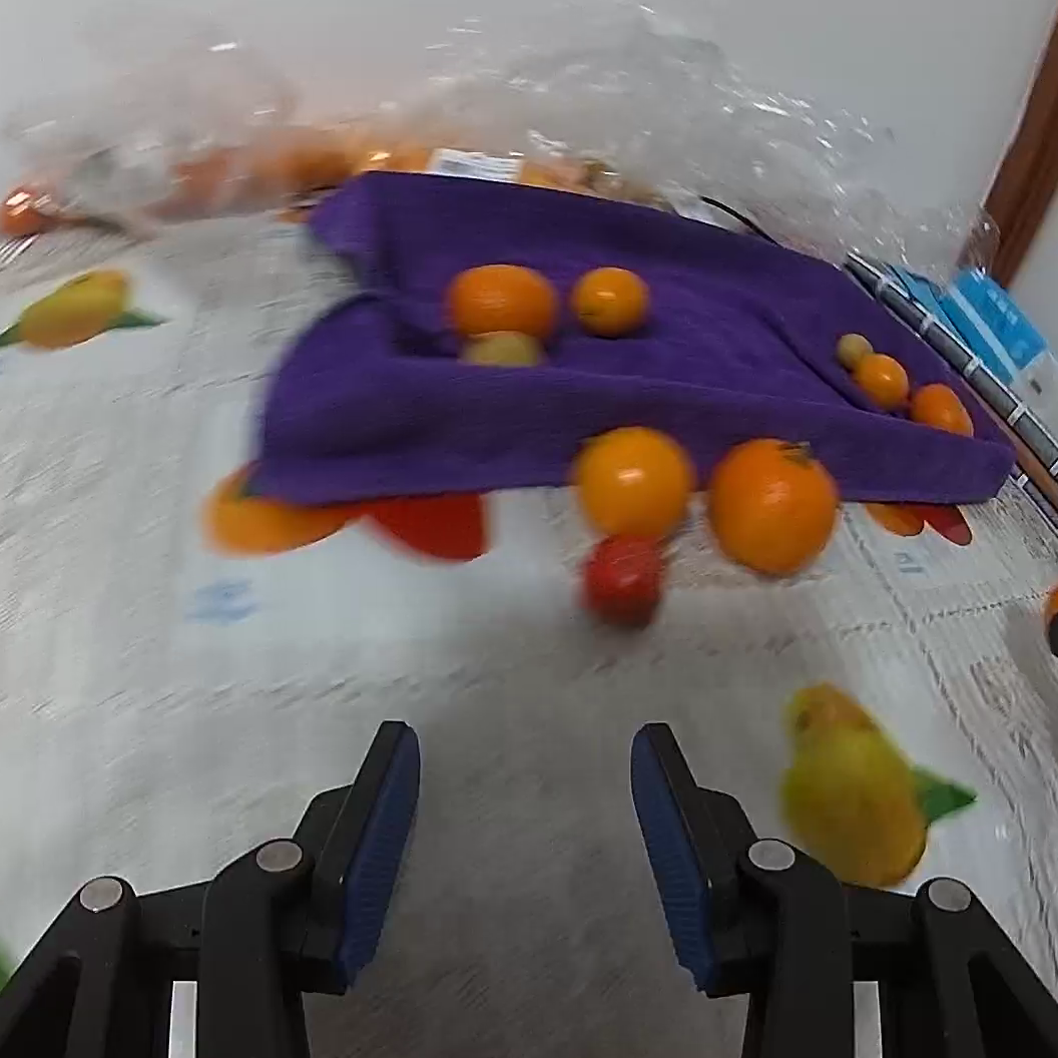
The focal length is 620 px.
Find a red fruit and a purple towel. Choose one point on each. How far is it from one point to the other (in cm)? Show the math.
Red fruit: pixel (623, 576), depth ≈ 15.2 cm
Purple towel: pixel (373, 409), depth ≈ 15.4 cm
Offset in the image plane ≈ 7.8 cm
Depth offset = 15.4 - 15.2 = 0.2 cm
Distance = √(offset in the image plane² + depth offset²) = √(7.8² + 0.2²) = 7.8 cm
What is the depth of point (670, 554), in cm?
18.6
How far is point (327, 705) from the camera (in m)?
0.130
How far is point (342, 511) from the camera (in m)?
0.165
